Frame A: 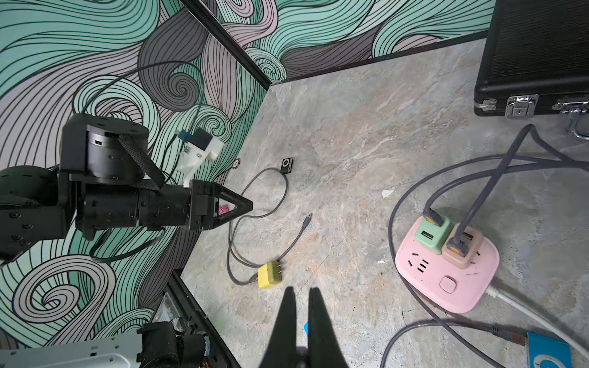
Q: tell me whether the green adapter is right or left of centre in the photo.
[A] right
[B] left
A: [A]
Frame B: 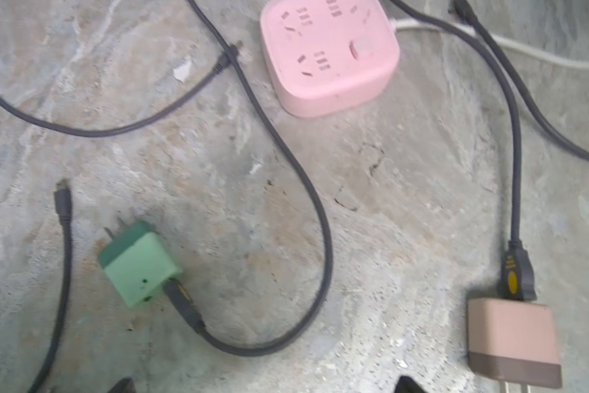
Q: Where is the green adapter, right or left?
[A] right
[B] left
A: [B]
